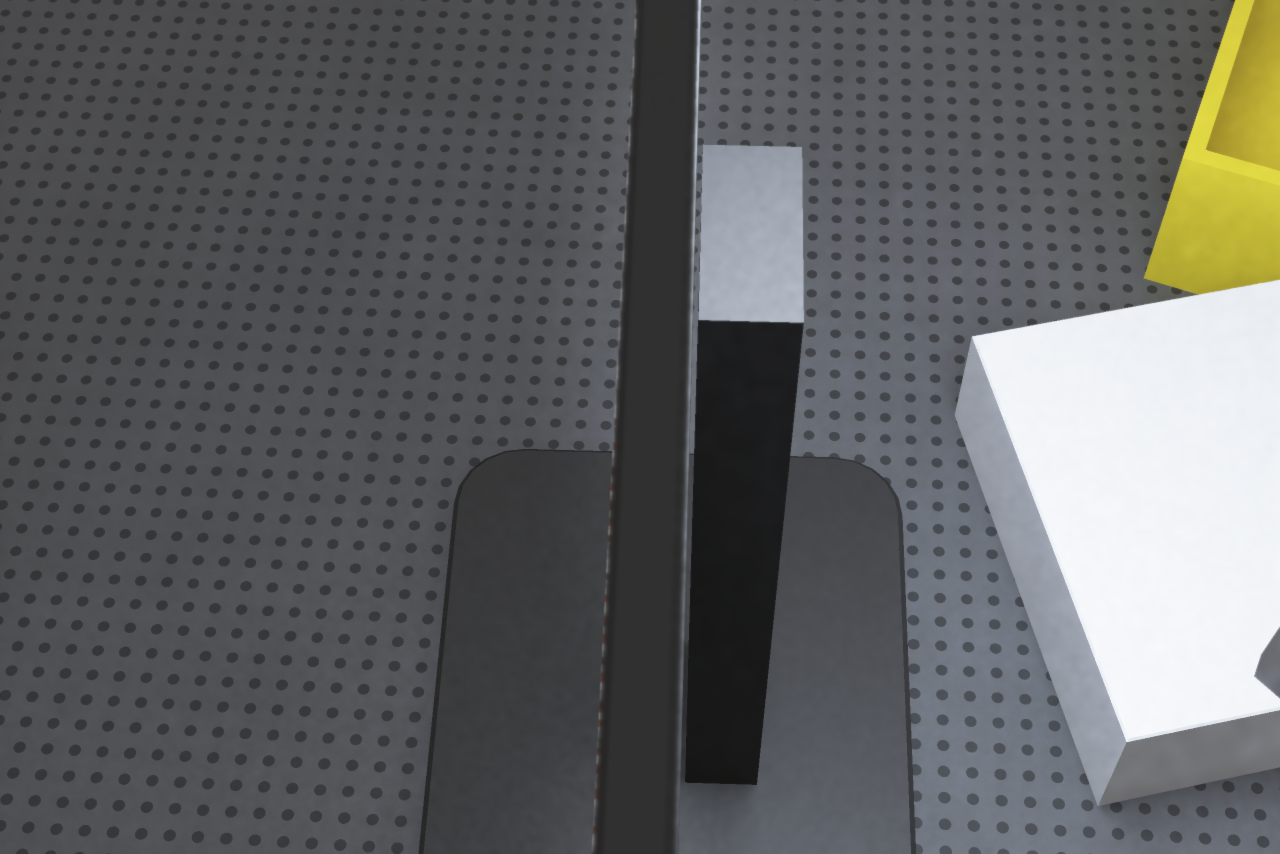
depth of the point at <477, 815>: 0.705m
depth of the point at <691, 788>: 0.710m
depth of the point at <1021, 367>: 0.753m
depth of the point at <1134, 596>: 0.700m
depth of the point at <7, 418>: 0.809m
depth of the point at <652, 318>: 0.237m
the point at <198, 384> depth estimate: 0.818m
